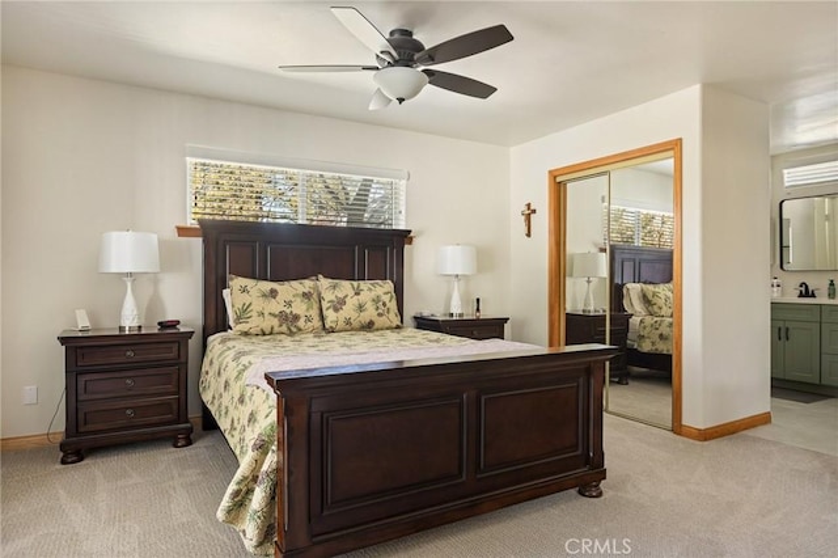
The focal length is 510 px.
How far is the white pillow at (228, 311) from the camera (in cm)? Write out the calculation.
Endpoints: (226, 288), (230, 329)
Physical size ≈ 31.1 cm
Size in pixels = sqrt((230 - 226)^2 + (329 - 288)^2) = 41 px
Depth = focal length * physical size / size in pixels = 510 * 31.1 / 41 = 386.9 cm
